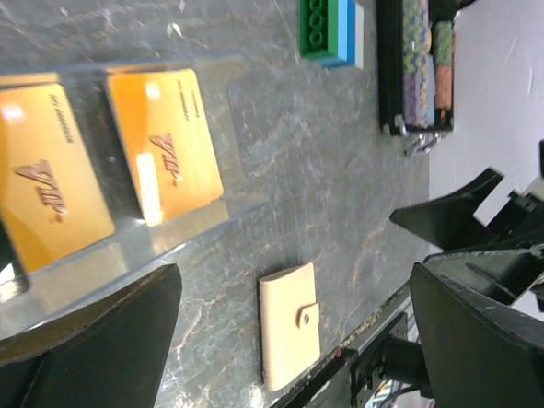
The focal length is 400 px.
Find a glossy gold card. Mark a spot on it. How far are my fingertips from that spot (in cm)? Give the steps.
Where the fingertips would meet: pixel (294, 272), depth: about 14.9 cm
Glossy gold card: pixel (16, 122), depth: about 18.9 cm
Forward = object depth - fingertip depth = 18.9 - 14.9 = 4.0 cm
Right of the fingertips: about -13.4 cm
Down from the fingertips: about -6.7 cm
Total distance = sqrt(forward^2 + right^2 + down^2) = sqrt(4.0^2 + (-13.4)^2 + (-6.7)^2) = 15.5 cm
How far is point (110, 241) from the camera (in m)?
0.24
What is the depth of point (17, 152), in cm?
19.0
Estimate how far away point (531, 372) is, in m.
0.07
